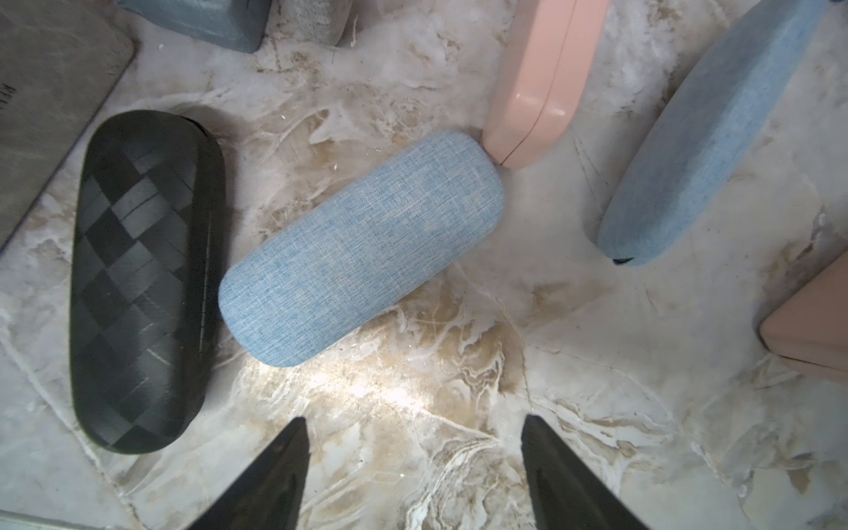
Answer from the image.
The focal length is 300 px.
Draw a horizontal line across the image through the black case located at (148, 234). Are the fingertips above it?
No.

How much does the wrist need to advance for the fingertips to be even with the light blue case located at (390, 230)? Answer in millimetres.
I'd say 76 mm.

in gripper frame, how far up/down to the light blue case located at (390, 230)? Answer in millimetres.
The gripper should go 36 mm up.

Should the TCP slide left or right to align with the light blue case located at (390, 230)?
Left!

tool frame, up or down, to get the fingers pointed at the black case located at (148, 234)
Move the gripper up.

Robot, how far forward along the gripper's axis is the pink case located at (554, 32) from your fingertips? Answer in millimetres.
86 mm forward.

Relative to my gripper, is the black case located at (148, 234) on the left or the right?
Left, I think.

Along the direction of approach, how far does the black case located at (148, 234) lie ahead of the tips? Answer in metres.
That'd be 0.066 m.

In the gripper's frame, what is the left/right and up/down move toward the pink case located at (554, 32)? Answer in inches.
It's 2.2 in right and 4.4 in up in the gripper's frame.

